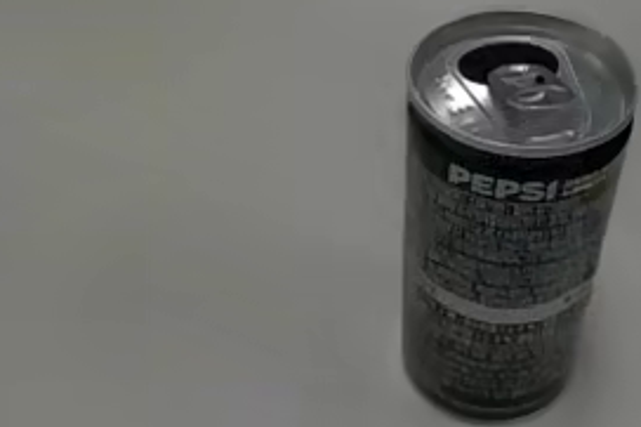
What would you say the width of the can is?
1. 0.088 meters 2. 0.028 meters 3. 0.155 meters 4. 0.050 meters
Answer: 4. 0.050 meters
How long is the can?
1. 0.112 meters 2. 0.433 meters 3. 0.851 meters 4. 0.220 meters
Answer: 1. 0.112 meters
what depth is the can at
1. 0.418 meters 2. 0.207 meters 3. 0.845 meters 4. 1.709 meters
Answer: 2. 0.207 meters
